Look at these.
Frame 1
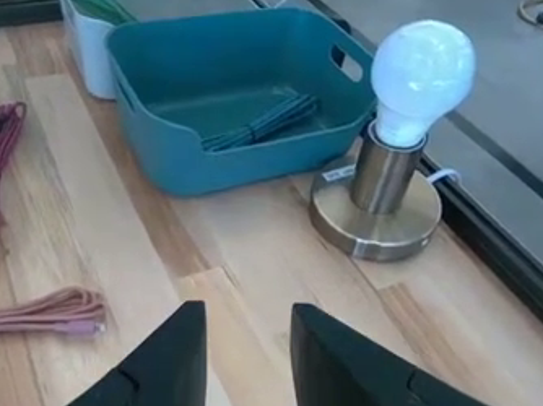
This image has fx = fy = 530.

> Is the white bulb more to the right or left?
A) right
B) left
A
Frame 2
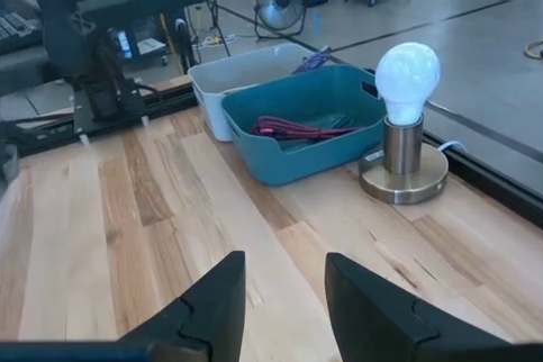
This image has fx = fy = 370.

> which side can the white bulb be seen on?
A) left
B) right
B
